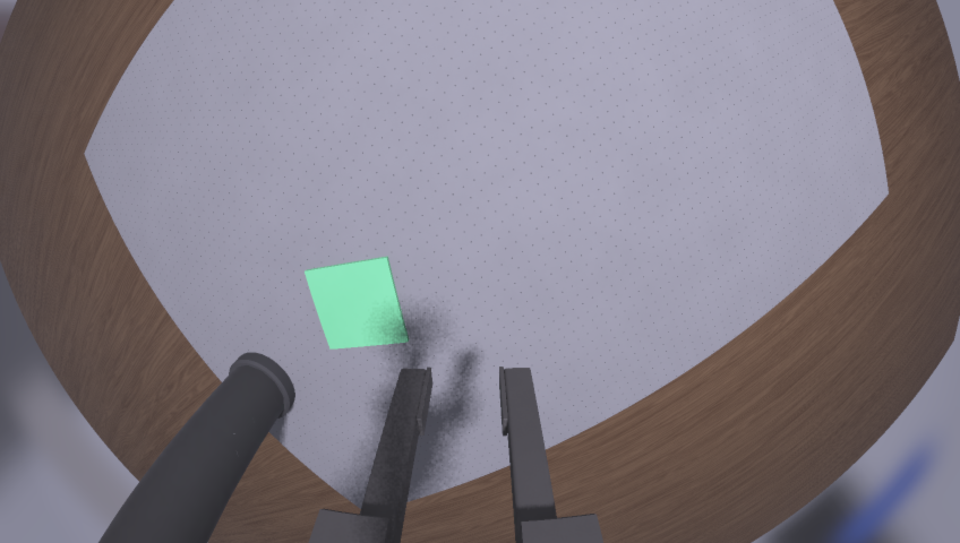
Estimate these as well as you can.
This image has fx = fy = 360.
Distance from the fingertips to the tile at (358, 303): 19.3 cm.
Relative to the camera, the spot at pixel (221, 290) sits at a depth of 33.8 cm.
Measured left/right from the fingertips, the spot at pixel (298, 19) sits 16.1 cm left.
